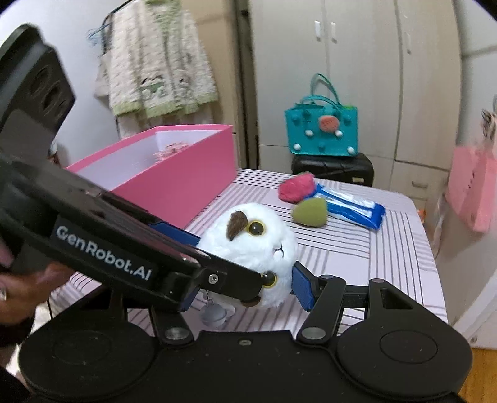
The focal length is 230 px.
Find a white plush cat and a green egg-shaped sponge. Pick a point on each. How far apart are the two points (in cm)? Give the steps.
White plush cat: pixel (249, 235), depth ~ 13.1 cm
Green egg-shaped sponge: pixel (311, 211), depth ~ 30.5 cm
Offset in the image plane ~ 8.9 cm
Depth offset = 30.5 - 13.1 = 17.4 cm
Total distance = sqrt(offset in the image plane**2 + depth offset**2) = sqrt(8.9**2 + 17.4**2) = 19.5 cm
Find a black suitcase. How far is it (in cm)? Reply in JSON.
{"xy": [356, 170], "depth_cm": 84.4}
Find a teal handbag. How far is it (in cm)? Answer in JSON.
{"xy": [326, 129], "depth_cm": 81.9}
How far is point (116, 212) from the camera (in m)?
0.087
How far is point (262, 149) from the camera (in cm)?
117.0
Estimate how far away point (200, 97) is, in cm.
106.6
